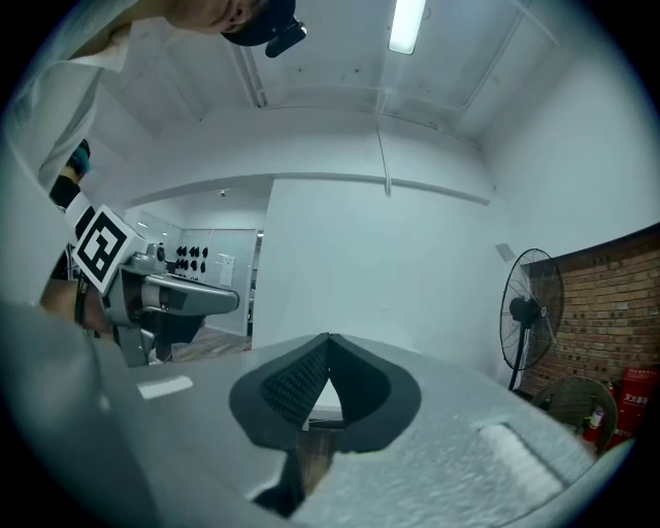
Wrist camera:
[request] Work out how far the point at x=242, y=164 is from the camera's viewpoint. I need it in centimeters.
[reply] 124.0 centimeters.
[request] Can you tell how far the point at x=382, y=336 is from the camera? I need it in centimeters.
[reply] 101.6 centimeters.
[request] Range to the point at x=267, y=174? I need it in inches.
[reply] 47.9 inches.
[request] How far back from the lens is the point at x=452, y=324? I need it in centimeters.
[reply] 101.2 centimeters.
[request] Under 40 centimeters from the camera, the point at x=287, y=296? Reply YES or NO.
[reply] NO.
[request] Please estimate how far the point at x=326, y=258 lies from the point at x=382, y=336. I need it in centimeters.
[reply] 69.4 centimeters.
